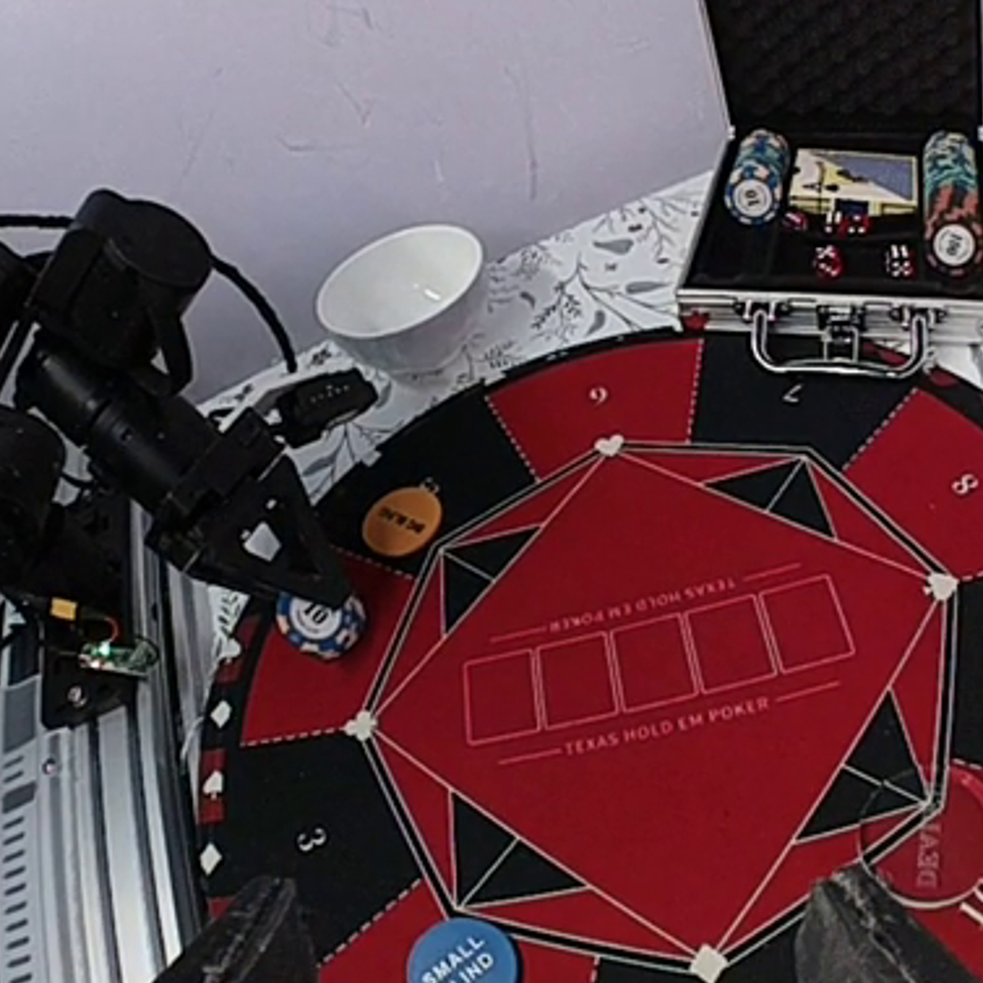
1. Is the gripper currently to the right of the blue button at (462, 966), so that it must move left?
yes
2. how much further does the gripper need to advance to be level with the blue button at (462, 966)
Around 146 millimeters forward.
